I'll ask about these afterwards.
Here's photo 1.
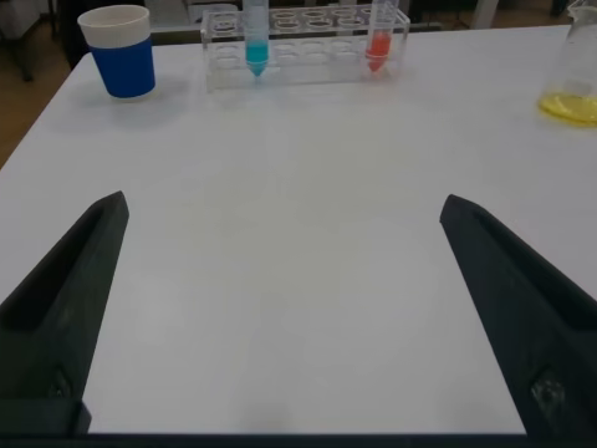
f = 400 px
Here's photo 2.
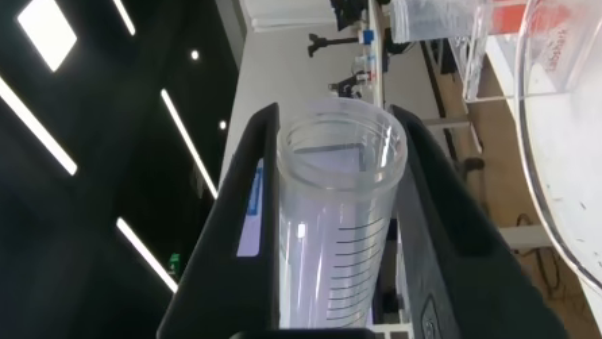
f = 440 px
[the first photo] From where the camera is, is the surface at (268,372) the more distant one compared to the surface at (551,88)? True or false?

false

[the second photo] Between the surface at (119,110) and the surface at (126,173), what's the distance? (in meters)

0.74 m

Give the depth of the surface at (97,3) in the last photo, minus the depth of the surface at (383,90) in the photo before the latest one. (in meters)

4.13 m

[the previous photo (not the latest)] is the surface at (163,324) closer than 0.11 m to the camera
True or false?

false

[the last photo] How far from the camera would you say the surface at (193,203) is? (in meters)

6.42 m

